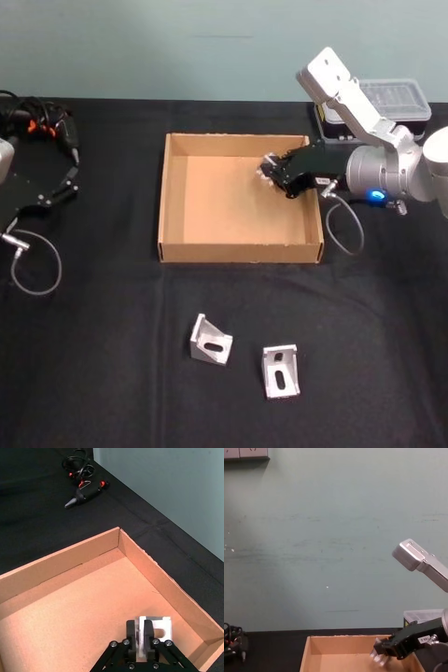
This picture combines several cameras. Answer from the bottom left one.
Q: Which is nearer in depth, the corner wall seen at (x=162, y=583) or the silver angle iron seen at (x=158, y=626)?
A: Pretty sure it's the silver angle iron.
Q: Now find how far the silver angle iron seen at (x=158, y=626) is from the corner wall seen at (x=162, y=583).
A: roughly 0.090 m
Q: What depth would a depth sensor at the camera report for point (x=90, y=466)?
A: Looks like 0.381 m.
Q: What depth does the camera see point (x=107, y=620) at?
A: 0.226 m or so.
Q: please estimate depth for point (x=21, y=599)
A: 0.238 m from the camera.
Q: Next, the distance between point (x=135, y=596) and point (x=107, y=620).
A: Estimated: 0.050 m.
Q: Is it the case that point (x=50, y=647) is closer to the camera than point (x=151, y=593)? Answer yes or no.
A: yes
Q: Would you say point (x=135, y=596) lies more than 0.5 m from where the camera is? Answer yes or no.
A: no
